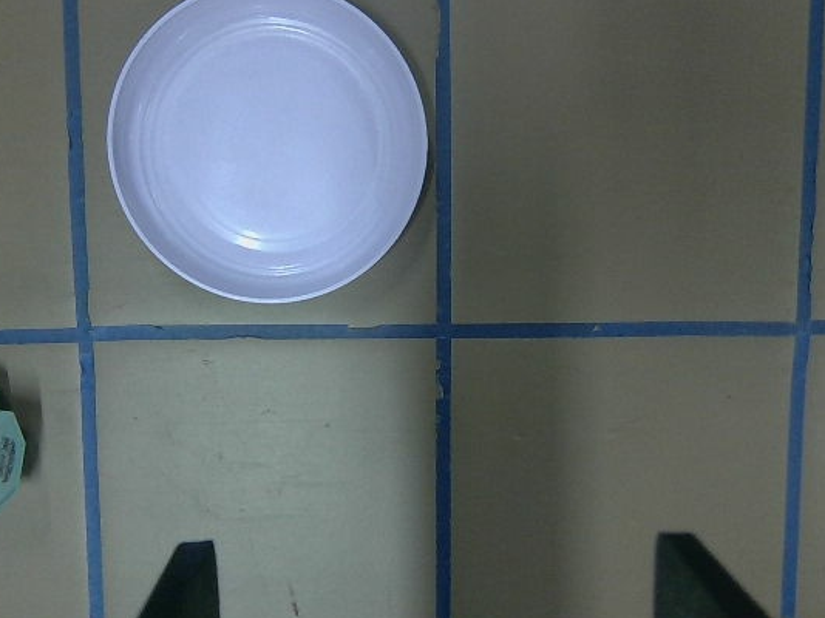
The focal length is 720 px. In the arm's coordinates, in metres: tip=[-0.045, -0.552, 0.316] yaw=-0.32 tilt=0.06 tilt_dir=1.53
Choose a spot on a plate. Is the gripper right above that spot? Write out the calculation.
Plate: at (268, 127)
Where the gripper would land: (407, 355)
Gap right in the picture: about -0.088 m
Gap up in the picture: about 0.153 m
Picture right, in the arm's axes = (cos(yaw), sin(yaw)) = (cos(-0.32), sin(-0.32)) = (0.949, -0.315)
Picture up, in the arm's axes = (-sin(yaw), cos(yaw)) = (0.315, 0.949)
Move = gap right * picture right + gap up * picture up = -0.088 * (0.949, -0.315) + 0.153 * (0.315, 0.949) = (-0.035, 0.173) m
Goal = tip + move = (-0.045, -0.552) + (-0.035, 0.173) = (-0.080, -0.379) m
Length of the move = sqrt((-0.035)^2 + 0.173^2) = 0.177 m
Lined up (within 0.02 m)? 0.177 >= 0.02, so no
